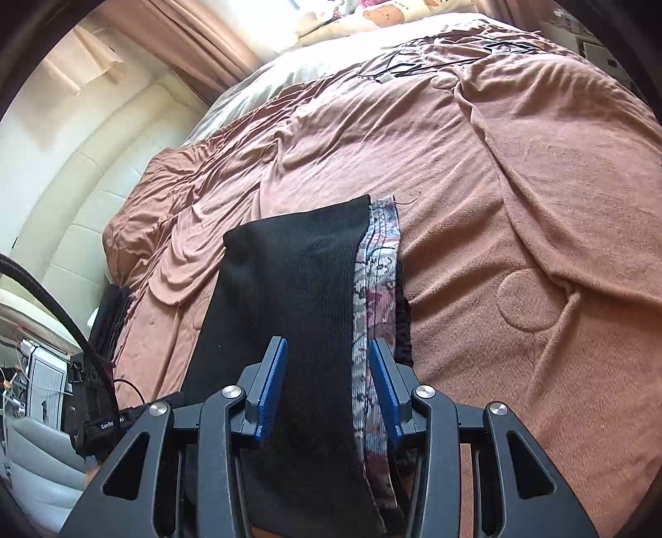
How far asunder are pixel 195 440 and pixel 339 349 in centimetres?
12.4

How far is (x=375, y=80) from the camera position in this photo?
443 millimetres

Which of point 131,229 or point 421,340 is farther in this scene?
point 131,229

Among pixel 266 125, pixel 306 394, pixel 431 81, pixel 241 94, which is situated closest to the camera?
pixel 306 394

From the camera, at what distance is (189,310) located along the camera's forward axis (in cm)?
39.5

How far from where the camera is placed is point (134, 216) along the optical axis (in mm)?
700

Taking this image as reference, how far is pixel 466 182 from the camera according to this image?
0.225 meters

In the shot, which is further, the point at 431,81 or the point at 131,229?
the point at 131,229

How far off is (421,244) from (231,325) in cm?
20.3

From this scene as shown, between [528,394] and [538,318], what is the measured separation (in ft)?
0.173

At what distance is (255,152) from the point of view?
54.0 cm

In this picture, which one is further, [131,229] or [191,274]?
[131,229]

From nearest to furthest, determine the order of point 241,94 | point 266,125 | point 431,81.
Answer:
1. point 431,81
2. point 266,125
3. point 241,94

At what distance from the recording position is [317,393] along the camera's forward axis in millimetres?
174

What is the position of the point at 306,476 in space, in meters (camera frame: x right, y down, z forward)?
(-0.016, 0.133, 0.150)

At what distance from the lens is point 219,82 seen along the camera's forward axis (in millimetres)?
1015

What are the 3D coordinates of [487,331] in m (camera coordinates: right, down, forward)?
(0.110, 0.033, 0.162)

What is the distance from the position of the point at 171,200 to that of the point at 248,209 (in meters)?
0.492

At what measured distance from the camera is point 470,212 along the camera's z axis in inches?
8.17

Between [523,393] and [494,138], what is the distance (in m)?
0.265

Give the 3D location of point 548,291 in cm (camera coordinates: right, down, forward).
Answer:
(15.8, 0.5, 14.5)

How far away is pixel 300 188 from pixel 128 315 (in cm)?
55.1

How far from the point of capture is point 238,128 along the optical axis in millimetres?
731
